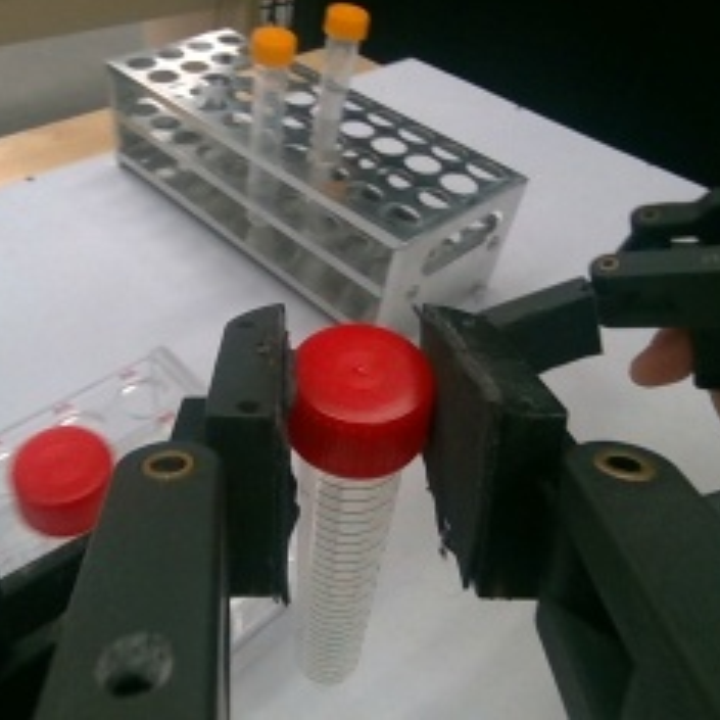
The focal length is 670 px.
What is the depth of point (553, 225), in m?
0.45
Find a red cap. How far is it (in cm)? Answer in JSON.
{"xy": [363, 396], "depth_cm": 9.5}
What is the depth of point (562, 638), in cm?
7.2
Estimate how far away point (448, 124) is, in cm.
55.0
